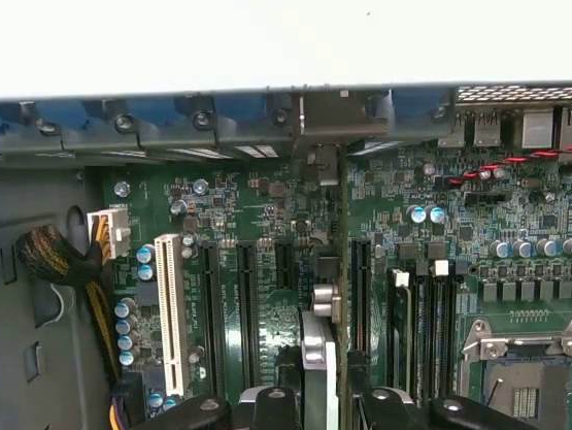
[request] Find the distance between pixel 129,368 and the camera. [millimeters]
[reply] 225 mm
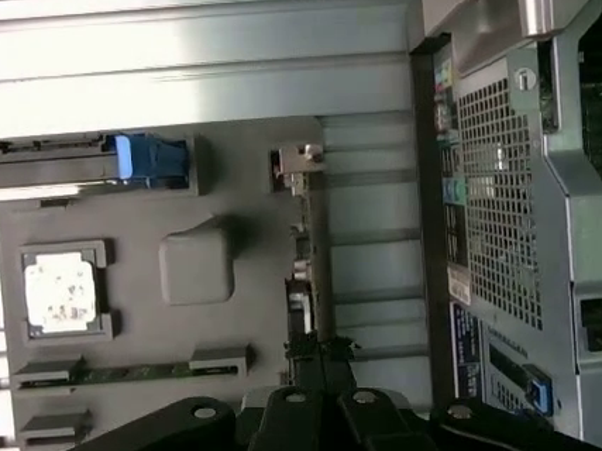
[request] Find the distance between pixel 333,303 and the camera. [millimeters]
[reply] 377 mm
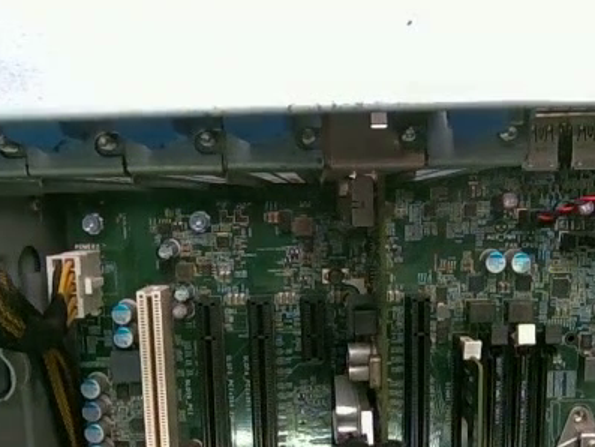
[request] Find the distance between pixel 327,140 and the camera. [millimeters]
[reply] 122 mm
